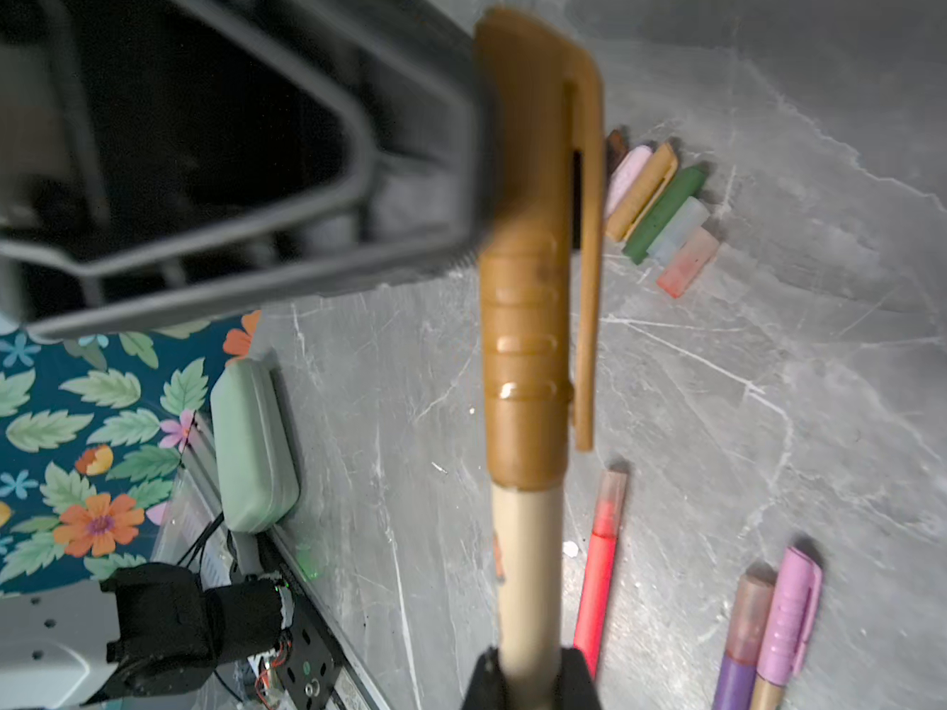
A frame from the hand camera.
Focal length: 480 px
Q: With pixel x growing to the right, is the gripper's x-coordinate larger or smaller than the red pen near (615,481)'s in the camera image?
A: smaller
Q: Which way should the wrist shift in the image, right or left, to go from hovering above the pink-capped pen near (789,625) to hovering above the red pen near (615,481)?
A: left
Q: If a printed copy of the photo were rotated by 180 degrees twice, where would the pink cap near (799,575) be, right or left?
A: right
